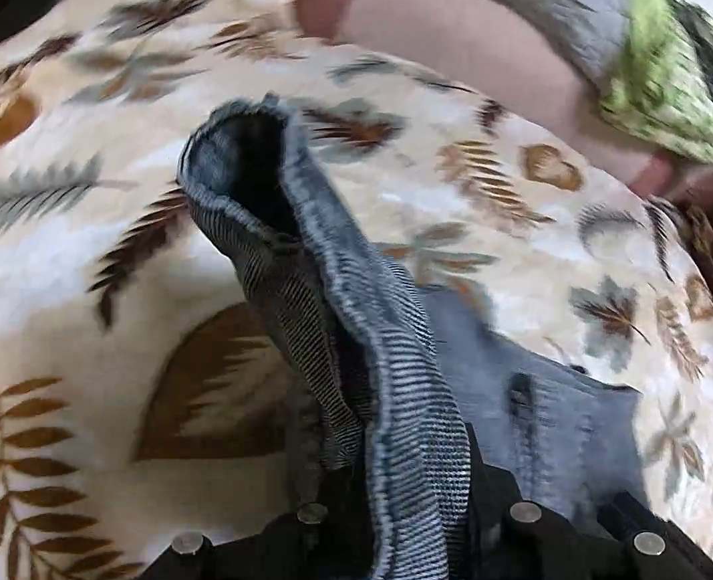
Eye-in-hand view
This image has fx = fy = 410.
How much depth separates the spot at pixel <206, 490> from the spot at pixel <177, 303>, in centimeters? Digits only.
5.6
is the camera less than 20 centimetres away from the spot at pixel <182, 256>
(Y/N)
N
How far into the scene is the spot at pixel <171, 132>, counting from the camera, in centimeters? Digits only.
33.4
